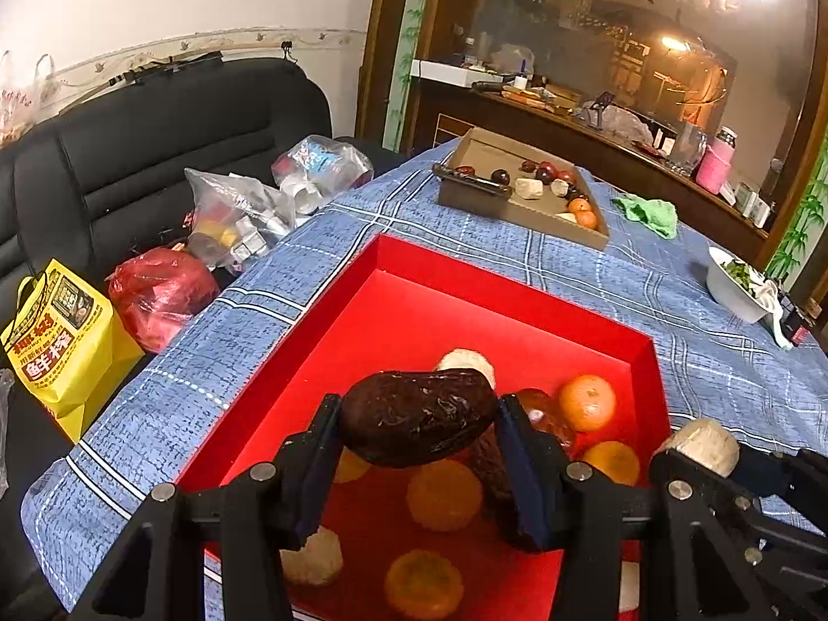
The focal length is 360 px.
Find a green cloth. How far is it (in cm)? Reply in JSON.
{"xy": [657, 213], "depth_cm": 52.6}
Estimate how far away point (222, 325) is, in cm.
20.4
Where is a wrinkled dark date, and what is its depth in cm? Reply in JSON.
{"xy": [398, 419], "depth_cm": 9.7}
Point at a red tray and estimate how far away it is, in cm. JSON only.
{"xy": [404, 304], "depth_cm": 25.6}
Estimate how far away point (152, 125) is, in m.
0.623
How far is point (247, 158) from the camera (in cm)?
88.2
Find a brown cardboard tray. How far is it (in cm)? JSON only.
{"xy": [487, 151], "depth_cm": 59.0}
